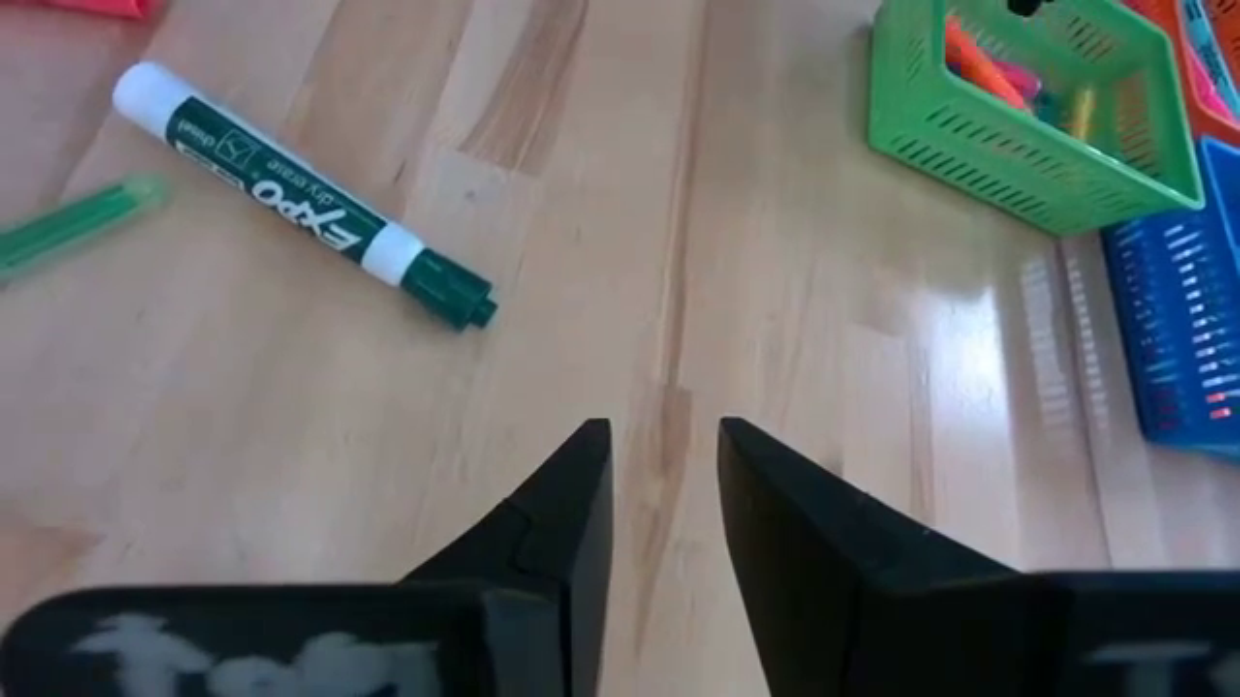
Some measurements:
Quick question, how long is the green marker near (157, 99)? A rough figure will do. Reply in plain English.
The overall length of the green marker near (157, 99) works out to 0.12 metres.
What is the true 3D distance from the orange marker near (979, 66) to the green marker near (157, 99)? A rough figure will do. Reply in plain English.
Measured point to point, the orange marker near (979, 66) and the green marker near (157, 99) are 0.35 metres apart.
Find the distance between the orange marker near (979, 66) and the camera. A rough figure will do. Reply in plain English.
The orange marker near (979, 66) has a depth from the camera of 0.31 metres.
